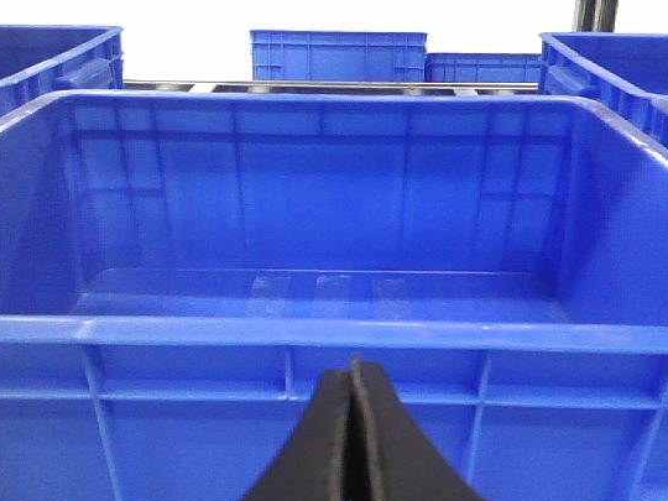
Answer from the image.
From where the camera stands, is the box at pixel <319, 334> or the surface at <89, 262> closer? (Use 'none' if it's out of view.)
box at pixel <319, 334>
